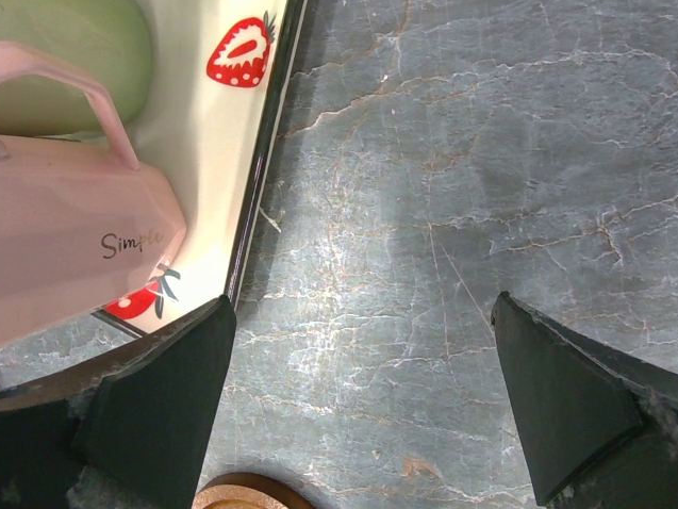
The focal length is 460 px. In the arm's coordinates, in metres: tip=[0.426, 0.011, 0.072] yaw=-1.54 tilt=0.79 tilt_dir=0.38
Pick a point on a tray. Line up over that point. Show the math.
Tray: at (238, 136)
Going straight down, the gripper lands at: (410, 270)
Offset right in the image ≈ -0.084 m
Offset up in the image ≈ 0.062 m
Image right, in the arm's axes = (cos(yaw), sin(yaw)) = (cos(-1.54), sin(-1.54)) = (0.031, -1.000)
Image up, in the arm's axes = (-sin(yaw), cos(yaw)) = (1.000, 0.031)
Move = offset right × image right + offset up × image up = -0.084 × (0.031, -1.000) + 0.062 × (1.000, 0.031) = (0.059, 0.086) m
Goal = tip + move = (0.426, 0.011) + (0.059, 0.086) = (0.485, 0.097) m
Distance to move = √(0.059² + 0.086²) = 0.104 m
Already lined up (within 0.02 m)? 0.104 ≥ 0.02, so no
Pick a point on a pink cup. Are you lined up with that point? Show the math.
Pink cup: at (36, 243)
Going straight down, the gripper lands at: (410, 270)
Offset right in the image ≈ -0.107 m
Offset up in the image ≈ 0.020 m
Image right, in the arm's axes = (cos(yaw), sin(yaw)) = (cos(-1.54), sin(-1.54)) = (0.031, -1.000)
Image up, in the arm's axes = (-sin(yaw), cos(yaw)) = (1.000, 0.031)
Move = offset right × image right + offset up × image up = -0.107 × (0.031, -1.000) + 0.020 × (1.000, 0.031) = (0.017, 0.108) m
Goal = tip + move = (0.426, 0.011) + (0.017, 0.108) = (0.443, 0.119) m
Distance to move = √(0.017² + 0.108²) = 0.109 m
Lined up (within 0.02 m)? 0.109 ≥ 0.02, so no
